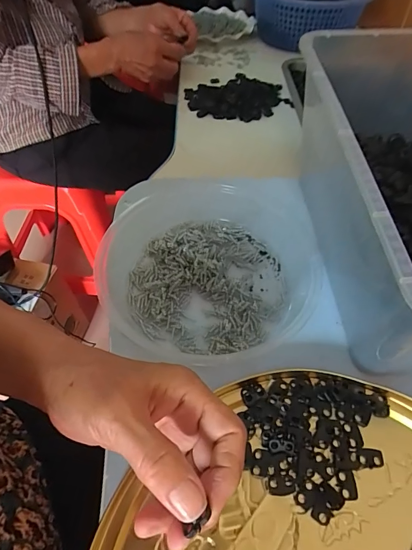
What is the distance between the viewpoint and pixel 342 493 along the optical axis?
24.7 centimetres

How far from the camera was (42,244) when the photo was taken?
1341 mm

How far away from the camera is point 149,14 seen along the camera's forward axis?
74.9 centimetres

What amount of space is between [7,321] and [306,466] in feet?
0.777

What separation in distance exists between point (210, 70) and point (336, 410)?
73.3cm

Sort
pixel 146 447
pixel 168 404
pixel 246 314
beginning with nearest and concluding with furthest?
pixel 146 447 → pixel 168 404 → pixel 246 314

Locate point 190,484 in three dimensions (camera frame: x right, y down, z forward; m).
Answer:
(-0.008, 0.104, 0.180)

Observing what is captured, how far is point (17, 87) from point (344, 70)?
53.5 cm

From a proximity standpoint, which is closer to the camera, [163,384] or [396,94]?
[163,384]

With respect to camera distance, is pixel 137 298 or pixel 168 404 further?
pixel 137 298

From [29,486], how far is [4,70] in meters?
0.623

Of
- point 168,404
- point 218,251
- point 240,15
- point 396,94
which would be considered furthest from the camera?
point 240,15

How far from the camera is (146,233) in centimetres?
44.1

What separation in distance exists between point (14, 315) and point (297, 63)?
0.644 metres

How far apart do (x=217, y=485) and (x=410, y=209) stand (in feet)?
0.789

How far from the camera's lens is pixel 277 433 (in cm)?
26.4

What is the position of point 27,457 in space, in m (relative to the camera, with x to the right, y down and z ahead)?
(-0.166, 0.169, 0.334)

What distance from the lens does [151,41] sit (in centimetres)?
65.8

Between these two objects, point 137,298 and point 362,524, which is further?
point 137,298

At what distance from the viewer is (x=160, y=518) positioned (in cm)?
19.0

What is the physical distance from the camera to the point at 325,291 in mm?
338

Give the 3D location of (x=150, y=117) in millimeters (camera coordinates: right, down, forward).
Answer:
(-125, -357, 815)

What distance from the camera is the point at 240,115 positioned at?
0.645 m
